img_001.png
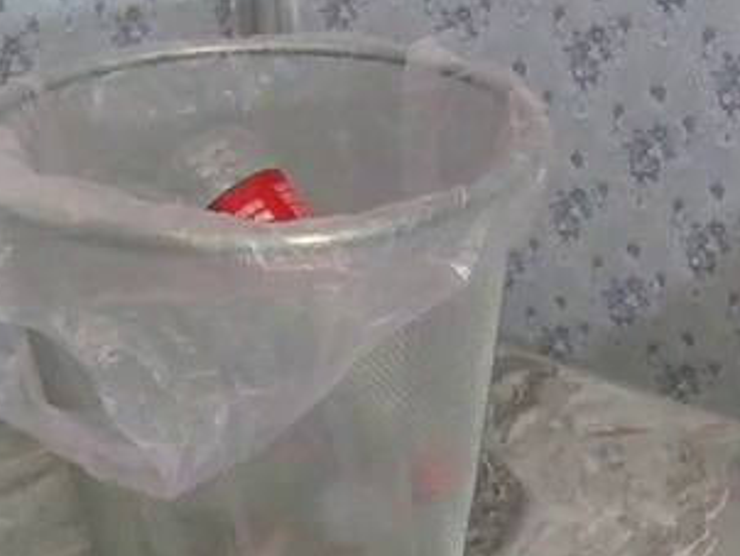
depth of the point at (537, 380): 75.6 cm
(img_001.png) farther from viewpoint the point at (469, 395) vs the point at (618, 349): The point at (618, 349)
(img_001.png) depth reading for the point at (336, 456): 42.0 cm
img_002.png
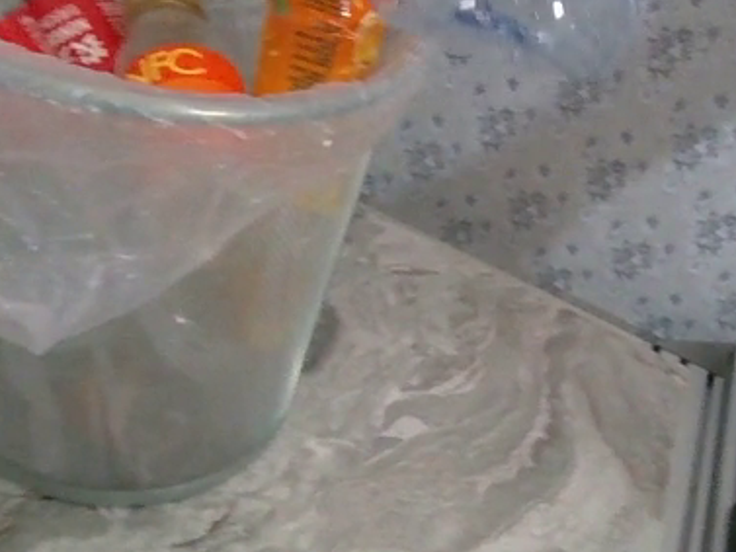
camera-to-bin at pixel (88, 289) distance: 31.7 cm
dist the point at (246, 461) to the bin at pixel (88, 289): 21.7 cm
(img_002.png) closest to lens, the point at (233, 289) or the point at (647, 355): The point at (233, 289)
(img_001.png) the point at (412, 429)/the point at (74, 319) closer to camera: The point at (74, 319)
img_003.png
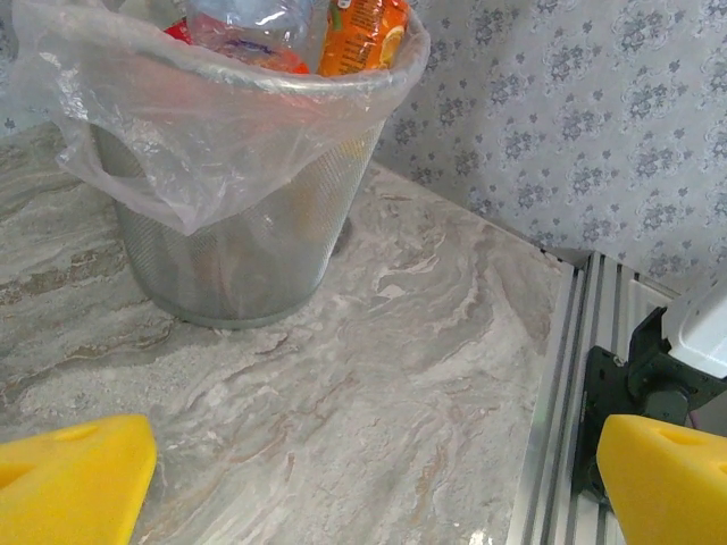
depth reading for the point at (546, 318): 58.7 cm
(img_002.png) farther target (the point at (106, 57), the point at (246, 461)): The point at (246, 461)
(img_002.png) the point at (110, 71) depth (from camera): 41.6 cm
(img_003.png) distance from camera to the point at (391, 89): 28.8 cm
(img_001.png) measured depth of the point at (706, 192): 73.4 cm
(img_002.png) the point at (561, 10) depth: 19.6 cm
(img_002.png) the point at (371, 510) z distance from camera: 49.3 cm
